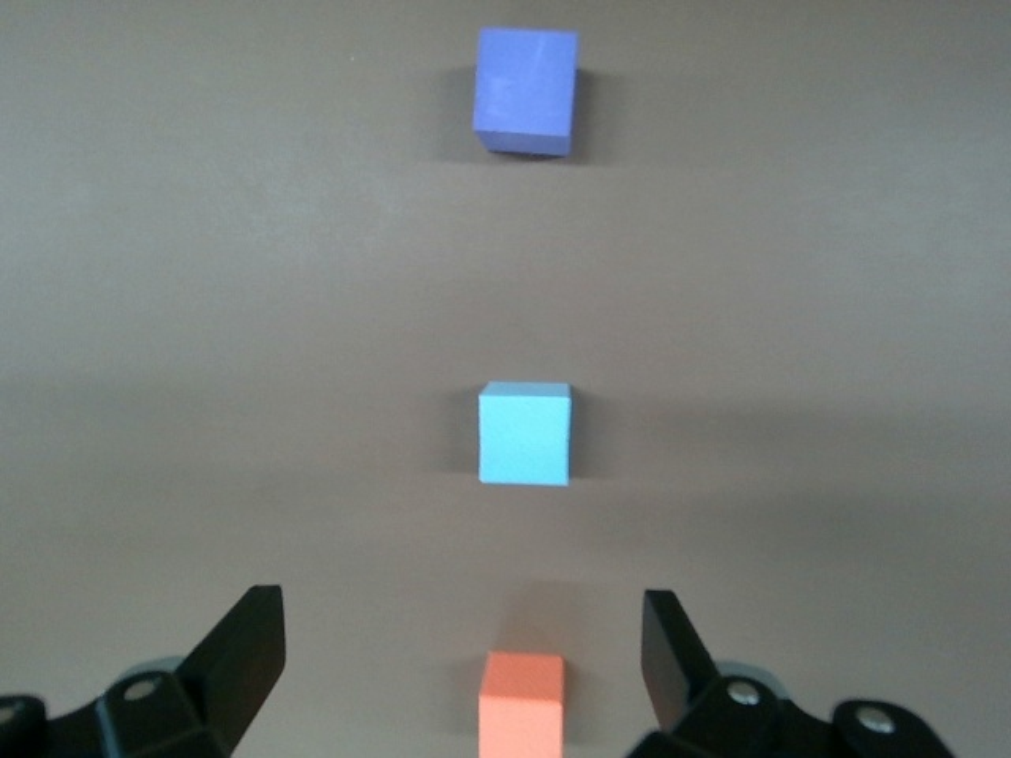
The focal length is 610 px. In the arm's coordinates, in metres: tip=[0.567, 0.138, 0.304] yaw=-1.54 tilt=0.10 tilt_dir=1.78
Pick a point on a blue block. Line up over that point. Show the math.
Blue block: at (526, 433)
Where the gripper would land: (524, 424)
Error right in the image ≈ 0.001 m
Error up in the image ≈ -0.006 m
Image right, in the arm's axes = (cos(yaw), sin(yaw)) = (cos(-1.54), sin(-1.54)) = (0.031, -1.000)
Image up, in the arm's axes = (-sin(yaw), cos(yaw)) = (1.000, 0.031)
Move = error right * image right + error up * image up = 0.001 * (0.031, -1.000) + (-0.006) * (1.000, 0.031) = (-0.006, -0.001) m
New position = tip + move = (0.567, 0.138) + (-0.006, -0.001) = (0.561, 0.137) m
Distance to move = sqrt((-0.006)^2 + (-0.001)^2) = 0.006 m
Lined up to begin with (within 0.02 m)? 0.006 < 0.02, so yes
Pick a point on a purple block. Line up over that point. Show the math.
Purple block: at (526, 90)
Where the gripper would land: (524, 424)
Error right in the image ≈ 0.003 m
Error up in the image ≈ 0.209 m
Image right, in the arm's axes = (cos(yaw), sin(yaw)) = (cos(-1.54), sin(-1.54)) = (0.031, -1.000)
Image up, in the arm's axes = (-sin(yaw), cos(yaw)) = (1.000, 0.031)
Move = error right * image right + error up * image up = 0.003 * (0.031, -1.000) + 0.209 * (1.000, 0.031) = (0.209, 0.003) m
New position = tip + move = (0.567, 0.138) + (0.209, 0.003) = (0.776, 0.141) m
Distance to move = sqrt(0.209^2 + 0.003^2) = 0.209 m
Lined up to begin with (within 0.02 m)? 0.209 >= 0.02, so no
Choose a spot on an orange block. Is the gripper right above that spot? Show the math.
Orange block: at (523, 703)
Where the gripper would land: (524, 424)
Error right in the image ≈ -0.005 m
Error up in the image ≈ -0.211 m
Image right, in the arm's axes = (cos(yaw), sin(yaw)) = (cos(-1.54), sin(-1.54)) = (0.031, -1.000)
Image up, in the arm's axes = (-sin(yaw), cos(yaw)) = (1.000, 0.031)
Move = error right * image right + error up * image up = -0.005 * (0.031, -1.000) + (-0.211) * (1.000, 0.031) = (-0.211, -0.002) m
New position = tip + move = (0.567, 0.138) + (-0.211, -0.002) = (0.356, 0.136) m
Distance to move = sqrt((-0.211)^2 + (-0.002)^2) = 0.211 m
Lined up (within 0.02 m)? 0.211 >= 0.02, so no
